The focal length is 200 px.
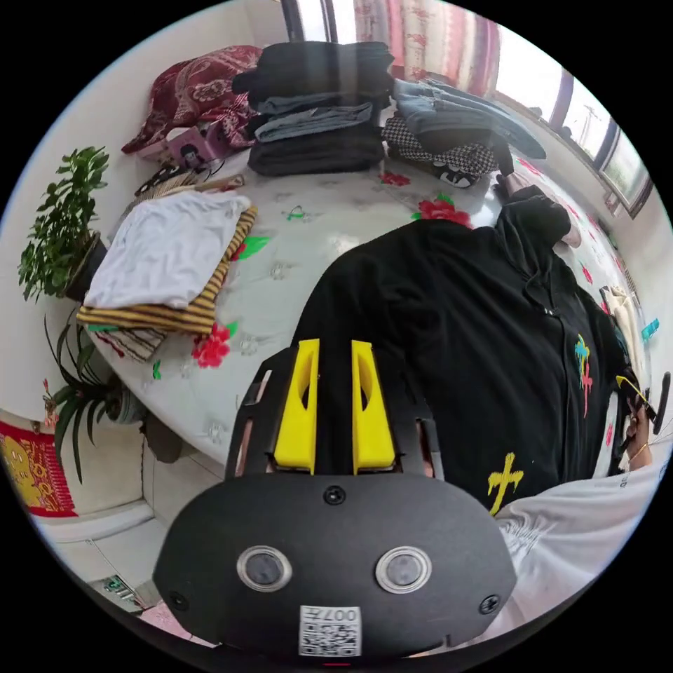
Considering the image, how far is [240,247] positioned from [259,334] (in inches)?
11.14

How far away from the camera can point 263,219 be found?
0.51m

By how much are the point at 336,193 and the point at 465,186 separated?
1.717 ft

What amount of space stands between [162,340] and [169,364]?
0.08 meters

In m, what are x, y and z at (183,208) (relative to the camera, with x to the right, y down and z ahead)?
(-0.431, -0.371, 0.363)

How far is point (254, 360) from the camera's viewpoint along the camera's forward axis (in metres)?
0.38

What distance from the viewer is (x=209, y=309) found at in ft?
1.23

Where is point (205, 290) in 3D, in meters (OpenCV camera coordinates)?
(-0.285, -0.111, 0.354)

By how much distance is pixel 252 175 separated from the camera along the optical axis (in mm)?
613

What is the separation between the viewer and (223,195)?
429 millimetres

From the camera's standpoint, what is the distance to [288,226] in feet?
1.60

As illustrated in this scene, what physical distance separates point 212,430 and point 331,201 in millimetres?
687

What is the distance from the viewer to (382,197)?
20.55 inches

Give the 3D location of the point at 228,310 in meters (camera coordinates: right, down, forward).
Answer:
(-0.260, -0.077, 0.417)

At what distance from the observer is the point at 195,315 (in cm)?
34.2

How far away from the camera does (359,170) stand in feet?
1.89

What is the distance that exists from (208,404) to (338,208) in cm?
61.4

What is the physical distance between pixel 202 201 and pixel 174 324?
38.7cm

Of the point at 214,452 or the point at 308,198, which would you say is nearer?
the point at 214,452

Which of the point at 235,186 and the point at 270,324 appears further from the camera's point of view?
the point at 235,186
